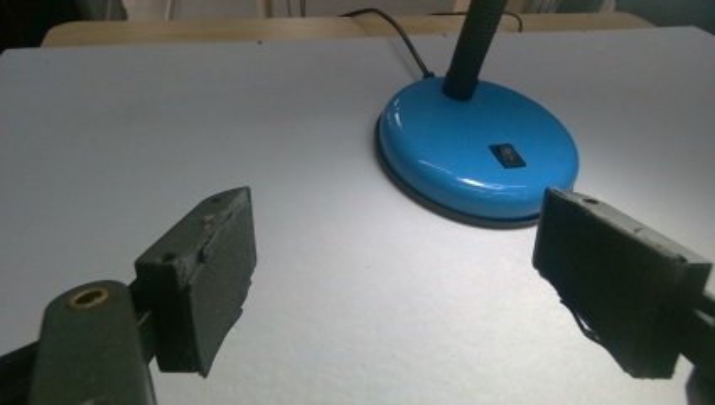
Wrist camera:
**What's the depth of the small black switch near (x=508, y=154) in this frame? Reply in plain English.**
In camera coordinates, the small black switch near (x=508, y=154) has a depth of 22.9 centimetres.

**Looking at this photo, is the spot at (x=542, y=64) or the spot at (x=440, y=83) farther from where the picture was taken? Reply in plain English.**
Of the spot at (x=542, y=64) and the spot at (x=440, y=83), the one sitting further away is the spot at (x=542, y=64).

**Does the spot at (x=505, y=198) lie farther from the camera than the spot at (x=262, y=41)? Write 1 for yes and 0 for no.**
0

